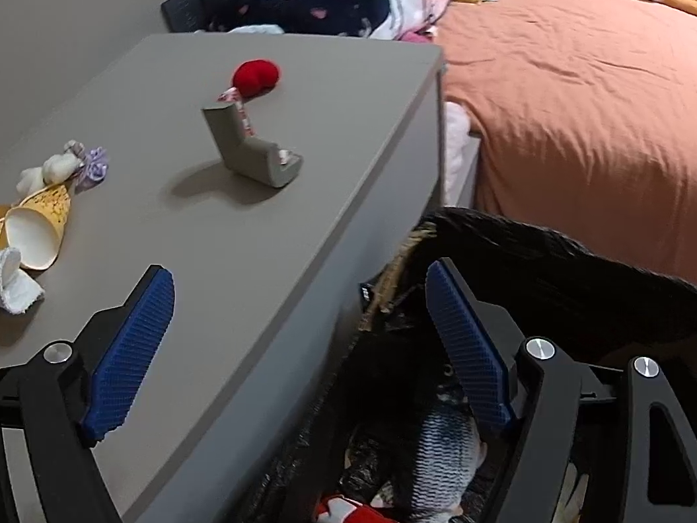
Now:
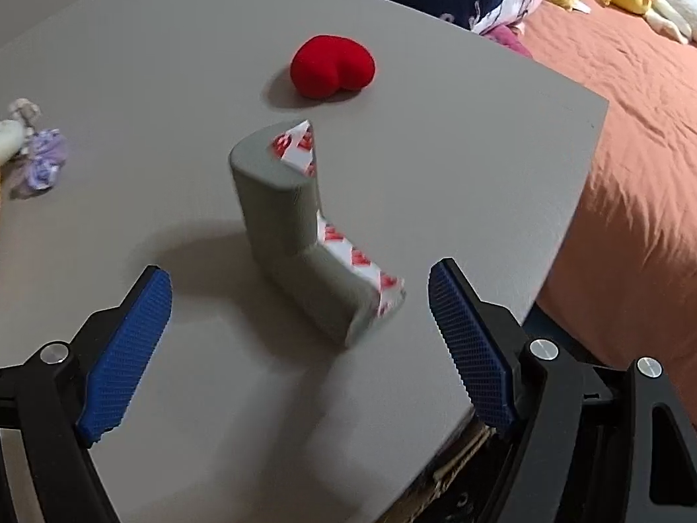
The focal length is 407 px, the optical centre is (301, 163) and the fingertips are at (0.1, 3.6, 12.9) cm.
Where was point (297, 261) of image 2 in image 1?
[240, 145]
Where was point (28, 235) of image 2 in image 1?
[90, 211]
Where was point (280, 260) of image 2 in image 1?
[236, 153]
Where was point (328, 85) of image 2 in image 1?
[254, 87]
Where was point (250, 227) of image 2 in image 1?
[222, 153]
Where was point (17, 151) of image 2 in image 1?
[75, 168]
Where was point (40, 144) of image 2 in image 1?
[92, 156]
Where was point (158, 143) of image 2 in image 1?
[164, 140]
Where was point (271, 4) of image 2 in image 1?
[216, 56]
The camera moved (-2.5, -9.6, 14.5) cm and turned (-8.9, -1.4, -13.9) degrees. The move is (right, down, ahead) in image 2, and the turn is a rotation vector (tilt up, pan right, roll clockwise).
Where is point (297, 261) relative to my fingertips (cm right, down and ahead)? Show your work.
Match in image 1: (240, 145)
Lens distortion: small
Corrected for the turn = (240, 145) rotated by (8.9, 1.4, 13.9) degrees = (263, 68)
Shift in y = 68 - 261 = -193 px
Pixels from centre = 68 - 163 = -95 px
Depth = (focal length · move down - pixels from centre · move ahead) / shift = (407 · (-9.6) - (-95) · 14.5) / (-193) = (-3907.2 - (-1377.5)) / (-193) = -2529.7 / (-193) = 13.1 cm
Right of the camera = (x - centre x) · depth / focal length = (297 - 301) · 13.1 / 407 = -0.1 cm
Down from the camera = (y - centre y) · depth / focal length = (261 - 163) · 13.1 / 407 = 3.2 cm
From the fingertips = (right, down, depth) - fingertips = (-0.1, 3.2, 13.1) - (0.1, 3.6, 12.9) = (-0.2, -0.4, 0.2) cm
Between the fingers? yes
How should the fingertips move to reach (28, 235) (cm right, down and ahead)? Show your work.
Match in image 1: (90, 211)
Lens distortion: too large to triangulate
Depth ≈ 18.1 cm
Right of the camera ≈ -14.7 cm
Down from the camera ≈ 3.9 cm
From the fingertips = (right, down, depth) - fingertips = (-14.7, 3.9, 18.1) - (0.1, 3.6, 12.9) = (-14.8, 0.3, 5.2) cm
Between the fingers? no
